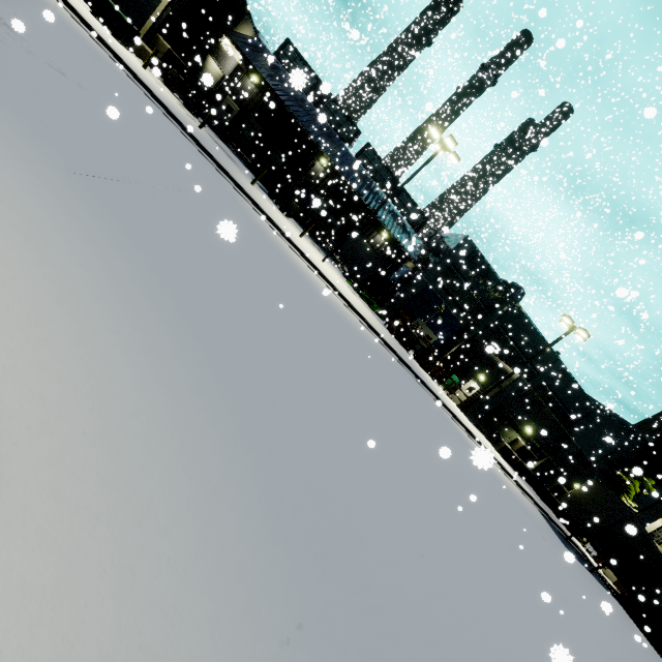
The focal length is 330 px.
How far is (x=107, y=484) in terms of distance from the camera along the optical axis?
2088 mm

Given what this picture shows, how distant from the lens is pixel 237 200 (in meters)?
13.5

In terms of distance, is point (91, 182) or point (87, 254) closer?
point (87, 254)

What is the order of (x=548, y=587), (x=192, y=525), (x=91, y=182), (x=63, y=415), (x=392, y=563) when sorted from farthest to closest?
(x=548, y=587) → (x=91, y=182) → (x=392, y=563) → (x=192, y=525) → (x=63, y=415)

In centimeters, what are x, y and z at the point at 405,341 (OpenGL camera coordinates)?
(536, -78, -2364)

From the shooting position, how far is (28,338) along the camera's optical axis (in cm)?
233

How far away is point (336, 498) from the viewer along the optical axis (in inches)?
157

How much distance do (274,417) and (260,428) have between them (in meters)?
0.41

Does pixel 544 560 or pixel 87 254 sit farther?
pixel 544 560

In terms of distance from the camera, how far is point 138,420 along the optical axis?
2.58m

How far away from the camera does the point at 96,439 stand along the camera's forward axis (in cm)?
223

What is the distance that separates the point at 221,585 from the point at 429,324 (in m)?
30.9

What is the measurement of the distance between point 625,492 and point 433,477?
3881 centimetres

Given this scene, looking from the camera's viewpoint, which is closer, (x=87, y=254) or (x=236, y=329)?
(x=87, y=254)

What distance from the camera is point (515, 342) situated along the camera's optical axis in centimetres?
3222

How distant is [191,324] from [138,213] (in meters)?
2.38

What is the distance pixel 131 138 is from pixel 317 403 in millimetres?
7630

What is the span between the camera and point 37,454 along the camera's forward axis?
75.0 inches

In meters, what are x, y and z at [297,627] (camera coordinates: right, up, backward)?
(-0.25, -2.17, -2.43)

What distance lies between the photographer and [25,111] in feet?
15.1

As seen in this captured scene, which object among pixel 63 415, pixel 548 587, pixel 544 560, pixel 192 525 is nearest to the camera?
pixel 63 415

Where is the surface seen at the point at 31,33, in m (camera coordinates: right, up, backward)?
(-6.63, 6.58, -7.32)

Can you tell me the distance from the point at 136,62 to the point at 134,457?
71.5 feet
